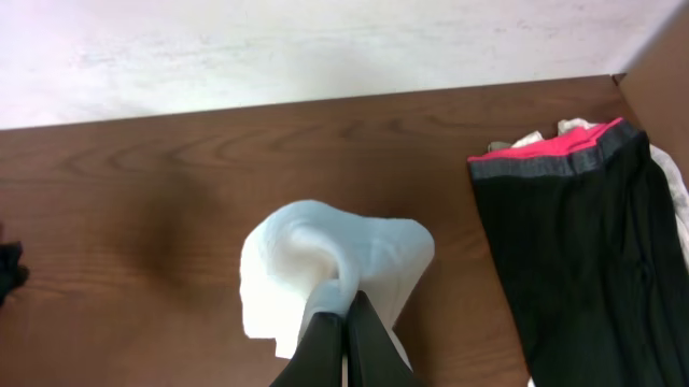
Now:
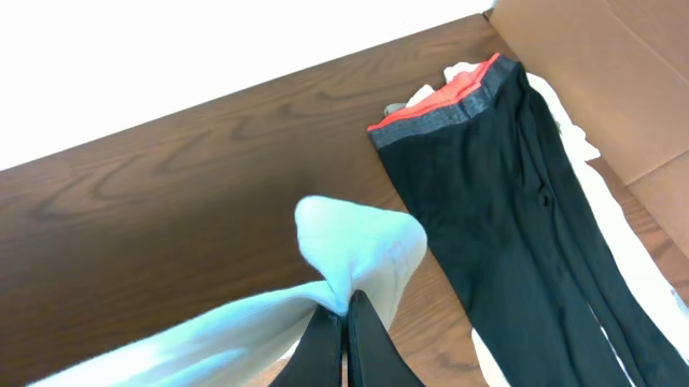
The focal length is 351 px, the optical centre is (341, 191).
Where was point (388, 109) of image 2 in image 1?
[492, 145]
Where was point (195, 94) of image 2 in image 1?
[320, 90]
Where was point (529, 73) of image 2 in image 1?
[652, 145]
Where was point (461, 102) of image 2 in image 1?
[570, 156]
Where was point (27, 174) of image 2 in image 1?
[170, 124]
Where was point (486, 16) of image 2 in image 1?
[615, 80]
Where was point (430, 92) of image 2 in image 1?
[538, 140]
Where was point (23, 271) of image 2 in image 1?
[148, 199]
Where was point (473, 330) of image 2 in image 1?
[530, 381]
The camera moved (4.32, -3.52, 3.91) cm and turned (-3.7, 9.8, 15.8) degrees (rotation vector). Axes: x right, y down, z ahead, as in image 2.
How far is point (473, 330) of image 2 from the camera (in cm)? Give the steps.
In image 1: (530, 381)
Lens distortion: small
Without the rotation = (530, 381) rotated by (3.7, -9.8, -15.8) degrees = (491, 295)
Disparity in y = 295 - 330 = -35 px
Pixels from centre = 295 - 191 = 104 px
Depth = (focal length * move down - pixels from centre * move ahead) / disparity = (351 * (-3.52) - 104 * 3.91) / (-35) = (-1235.52 - 406.64) / (-35) = -1642.16 / (-35) = 46.9 cm
